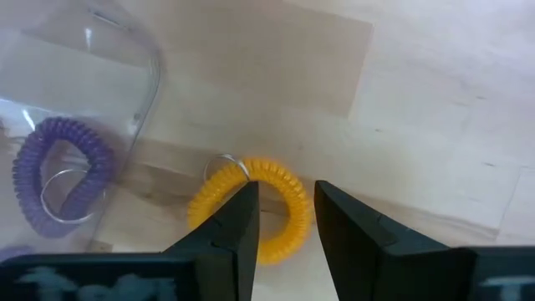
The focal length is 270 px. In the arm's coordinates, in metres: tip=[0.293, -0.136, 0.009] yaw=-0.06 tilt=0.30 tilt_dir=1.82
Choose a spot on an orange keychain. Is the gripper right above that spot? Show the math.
Orange keychain: pixel (296, 204)
Where the gripper would land: (292, 186)
Gap right in the picture ≈ 0.003 m
Gap up in the picture ≈ -0.009 m
Picture right, in the arm's axes = (cos(yaw), sin(yaw)) = (cos(-0.06), sin(-0.06)) = (0.998, -0.060)
Picture up, in the arm's axes = (-sin(yaw), cos(yaw)) = (0.060, 0.998)
Move = gap right × picture right + gap up × picture up = 0.003 × (0.998, -0.060) + (-0.009) × (0.060, 0.998) = (0.002, -0.009) m
Target = tip + move = (0.293, -0.136) + (0.002, -0.009) = (0.295, -0.145) m
Length of the move = √(0.002² + (-0.009)²) = 0.009 m
Lined up (within 0.02 m)? 0.009 < 0.02, so yes
